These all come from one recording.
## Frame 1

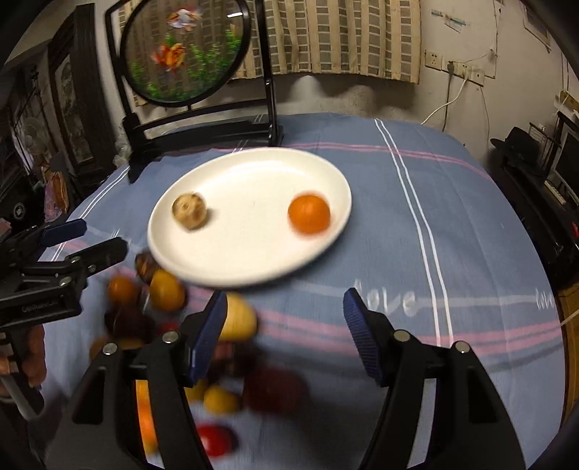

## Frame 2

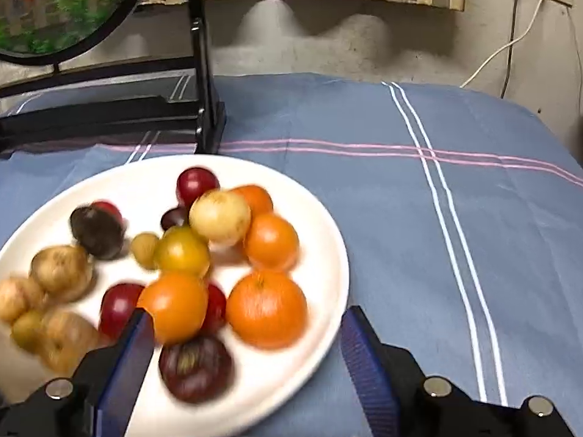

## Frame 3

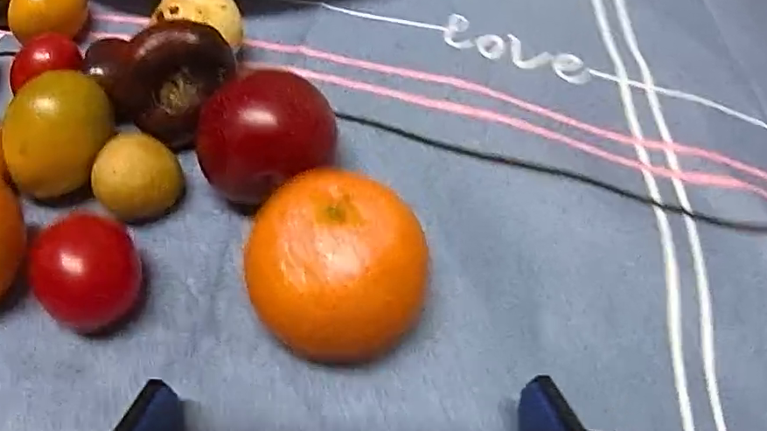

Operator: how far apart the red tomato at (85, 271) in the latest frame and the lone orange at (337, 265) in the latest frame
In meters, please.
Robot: About 0.062m.
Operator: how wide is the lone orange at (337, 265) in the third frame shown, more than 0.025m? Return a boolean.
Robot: True
